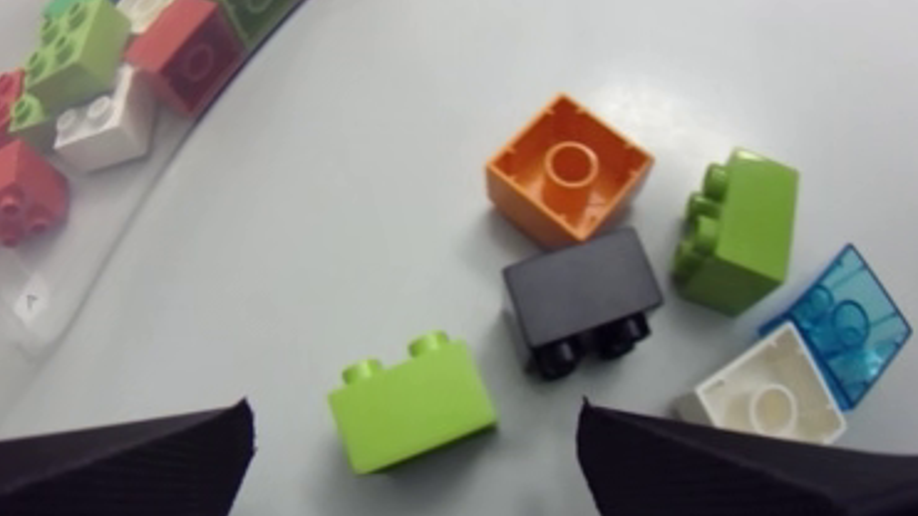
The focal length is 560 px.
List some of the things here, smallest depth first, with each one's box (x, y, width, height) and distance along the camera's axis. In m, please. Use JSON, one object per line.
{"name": "white toy block", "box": [675, 322, 171, 122], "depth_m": 0.109}
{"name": "translucent blue toy block", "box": [759, 246, 152, 166], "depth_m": 0.111}
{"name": "lime green toy block", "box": [672, 149, 127, 166], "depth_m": 0.112}
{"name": "lime green toy block", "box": [328, 332, 168, 142], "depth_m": 0.112}
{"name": "orange toy block", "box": [486, 94, 167, 154], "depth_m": 0.145}
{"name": "white toy block", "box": [55, 64, 104, 107], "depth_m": 0.150}

